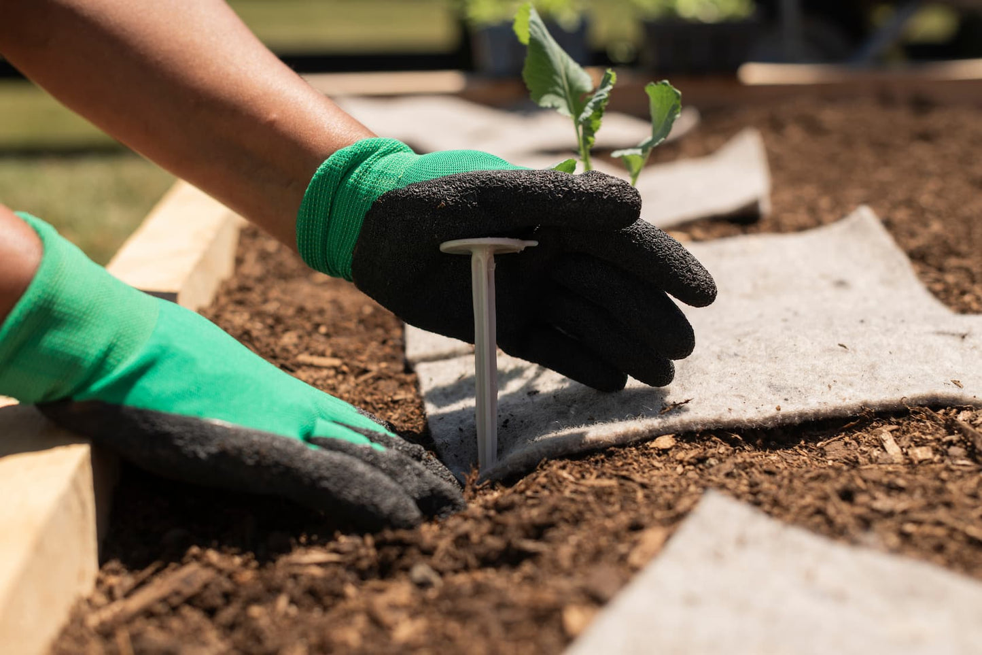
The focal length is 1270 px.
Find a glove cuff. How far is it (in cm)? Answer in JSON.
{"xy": [346, 200], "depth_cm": 69.7}
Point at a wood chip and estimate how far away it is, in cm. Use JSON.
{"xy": [155, 594], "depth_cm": 57.8}
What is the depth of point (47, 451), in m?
0.607
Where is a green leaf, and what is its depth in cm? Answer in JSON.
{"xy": [659, 126], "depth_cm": 74.3}
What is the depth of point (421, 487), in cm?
62.8
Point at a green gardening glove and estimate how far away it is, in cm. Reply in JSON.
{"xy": [538, 286], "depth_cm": 70.6}
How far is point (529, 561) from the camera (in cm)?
57.8
